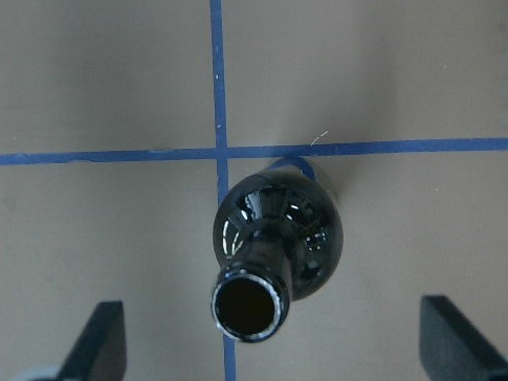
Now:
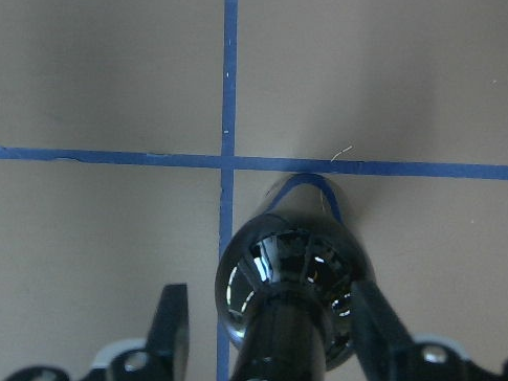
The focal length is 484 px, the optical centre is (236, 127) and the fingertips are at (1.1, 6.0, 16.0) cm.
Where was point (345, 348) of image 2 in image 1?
[316, 276]
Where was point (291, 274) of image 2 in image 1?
[272, 218]
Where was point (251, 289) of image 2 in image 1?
[237, 230]
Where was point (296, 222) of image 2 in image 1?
[275, 179]
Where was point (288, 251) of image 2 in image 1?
[269, 201]
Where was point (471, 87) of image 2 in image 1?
[426, 73]
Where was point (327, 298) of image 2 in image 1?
[301, 234]
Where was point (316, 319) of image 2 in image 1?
[288, 251]
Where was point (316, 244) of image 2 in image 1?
[293, 195]
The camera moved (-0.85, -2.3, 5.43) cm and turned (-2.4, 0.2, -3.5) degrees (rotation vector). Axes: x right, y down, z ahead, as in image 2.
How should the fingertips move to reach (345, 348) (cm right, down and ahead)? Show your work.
Match in image 1: (316, 276)
Lens distortion: small
With the camera's turn undone = (316, 276) rotated by (2.4, -0.2, 3.5) degrees = (305, 258)
Disparity in y = 258 − 348 = -90 px
Pixels from centre = 258 − 127 = 131 px
Depth = (focal length × move down − pixels from centre × move ahead) ÷ disparity = (484 × (-2.3) − 131 × 5.43) ÷ (-90) = (-1113.2 − 711.33) ÷ (-90) = -1824.53 ÷ (-90) = 20.3 cm
Right of the camera = (x − centre x) × depth ÷ focal length = (345 − 236) × 20.3 ÷ 484 = 4.6 cm
Down from the camera = (y − centre y) × depth ÷ focal length = (348 − 127) × 20.3 ÷ 484 = 9.3 cm
Offset = (right, down, depth) − fingertips = (4.6, 9.3, 20.3) − (1.1, 6.0, 16.0) = (3.5, 3.3, 4.3) cm
Would closing now pinch that exact spot? no
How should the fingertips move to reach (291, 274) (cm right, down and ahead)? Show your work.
Match in image 1: (272, 218)
Lens distortion: small
With the camera's turn undone = (272, 218) rotated by (2.4, -0.2, 3.5) degrees = (265, 199)
Disparity in y = 199 − 274 = -75 px
Pixels from centre = 199 − 127 = 72 px
Depth = (focal length × move down − pixels from centre × move ahead) ÷ disparity = (484 × (-2.3) − 72 × 5.43) ÷ (-75) = (-1113.2 − 390.96) ÷ (-75) = -1504.16 ÷ (-75) = 20.1 cm
Right of the camera = (x − centre x) × depth ÷ focal length = (291 − 236) × 20.1 ÷ 484 = 2.3 cm
Down from the camera = (y − centre y) × depth ÷ focal length = (274 − 127) × 20.1 ÷ 484 = 6.1 cm
Offset = (right, down, depth) − fingertips = (2.3, 6.1, 20.1) − (1.1, 6.0, 16.0) = (1.2, 0.1, 4.1) cm
Would closing now pinch that exact spot? no
